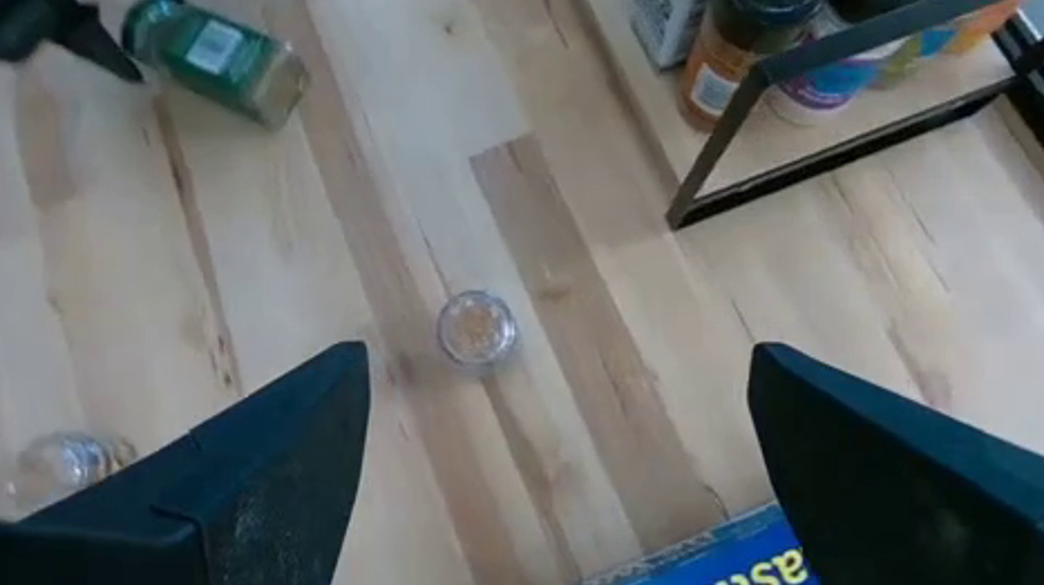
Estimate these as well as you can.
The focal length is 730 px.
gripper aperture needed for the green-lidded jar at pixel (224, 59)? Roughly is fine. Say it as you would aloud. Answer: Forty-nine millimetres
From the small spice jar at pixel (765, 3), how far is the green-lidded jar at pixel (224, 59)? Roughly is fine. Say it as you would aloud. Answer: Three hundred millimetres
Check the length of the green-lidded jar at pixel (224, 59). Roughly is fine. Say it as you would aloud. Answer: One hundred thirteen millimetres
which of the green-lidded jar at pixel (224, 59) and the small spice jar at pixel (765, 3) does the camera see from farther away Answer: The green-lidded jar
